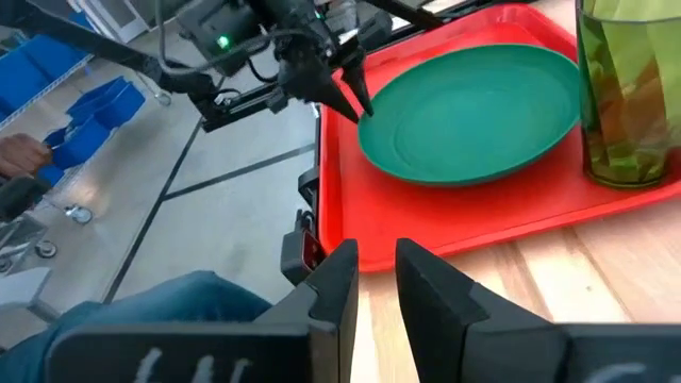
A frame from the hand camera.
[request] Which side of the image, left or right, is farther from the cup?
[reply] left
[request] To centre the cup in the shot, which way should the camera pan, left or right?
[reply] right
